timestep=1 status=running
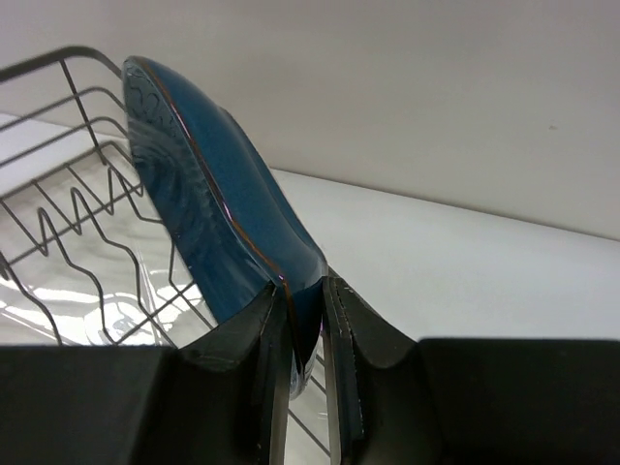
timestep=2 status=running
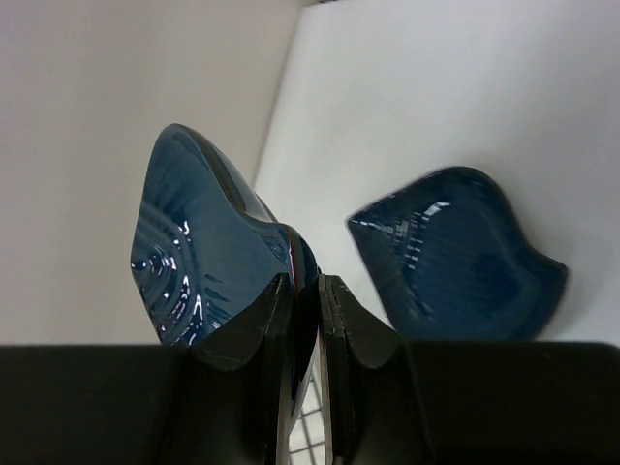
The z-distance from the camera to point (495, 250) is 29 cm.
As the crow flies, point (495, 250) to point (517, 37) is 18 cm.
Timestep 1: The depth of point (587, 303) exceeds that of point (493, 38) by 15 cm.
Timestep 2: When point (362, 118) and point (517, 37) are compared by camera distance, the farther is point (362, 118).
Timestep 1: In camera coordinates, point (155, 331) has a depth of 33 cm.
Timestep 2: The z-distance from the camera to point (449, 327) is 31 cm.
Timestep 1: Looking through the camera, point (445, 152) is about 41 cm away.
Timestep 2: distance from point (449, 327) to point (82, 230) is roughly 51 cm
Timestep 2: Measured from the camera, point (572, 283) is 27 cm away.
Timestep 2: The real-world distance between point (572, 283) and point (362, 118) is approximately 28 cm.
